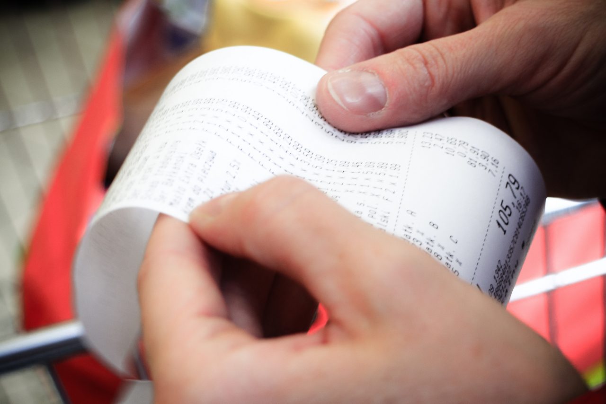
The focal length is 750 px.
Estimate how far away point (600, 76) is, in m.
0.251
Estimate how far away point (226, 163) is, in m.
0.192
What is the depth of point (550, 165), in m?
0.284
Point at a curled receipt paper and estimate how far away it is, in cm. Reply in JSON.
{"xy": [292, 137], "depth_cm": 20.6}
